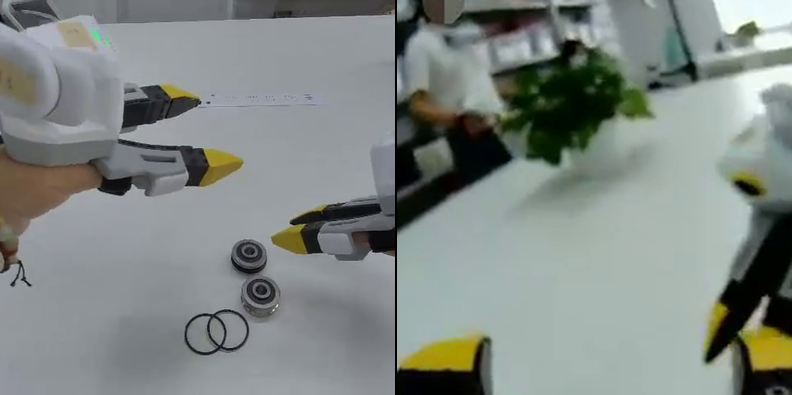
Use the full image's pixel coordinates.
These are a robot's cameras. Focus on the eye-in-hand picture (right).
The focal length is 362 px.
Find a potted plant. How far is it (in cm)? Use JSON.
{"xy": [577, 102], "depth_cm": 78.6}
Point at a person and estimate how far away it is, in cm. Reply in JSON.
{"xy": [448, 78], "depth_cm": 147.1}
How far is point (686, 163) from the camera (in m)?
0.78
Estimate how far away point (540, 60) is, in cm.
332.7
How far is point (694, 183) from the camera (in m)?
0.67
